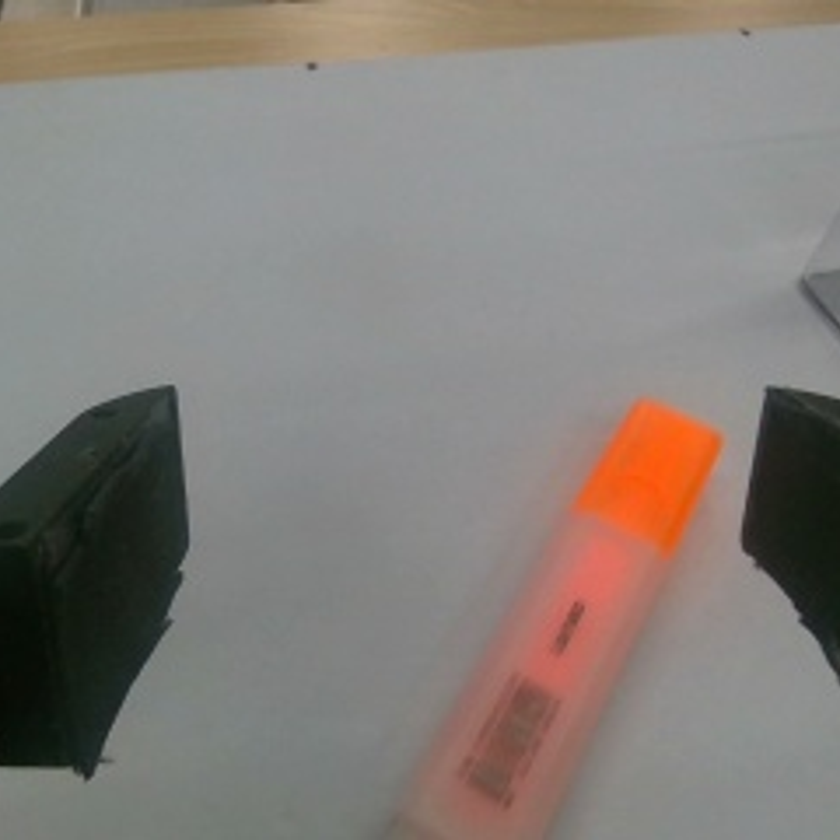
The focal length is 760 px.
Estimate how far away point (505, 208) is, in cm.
26.0
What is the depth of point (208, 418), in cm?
20.1
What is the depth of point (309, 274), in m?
0.236
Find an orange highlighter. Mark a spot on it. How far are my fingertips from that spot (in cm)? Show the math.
Where the fingertips would meet: pixel (457, 463), depth ≈ 11.2 cm
Orange highlighter: pixel (498, 764), depth ≈ 13.7 cm
Forward = object depth - fingertip depth = 13.7 - 11.2 = 2.5 cm
Right of the fingertips ≈ 1.0 cm
Down from the fingertips ≈ 5.6 cm
Total distance = √(forward² + right² + down²) = √(2.5² + 1.0² + 5.6²) = 6.2 cm
